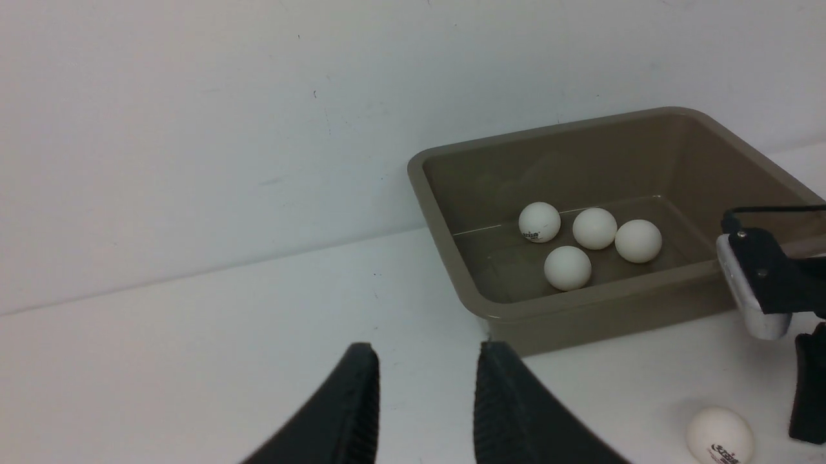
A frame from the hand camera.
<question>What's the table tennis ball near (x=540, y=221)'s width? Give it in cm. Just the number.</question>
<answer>4</answer>
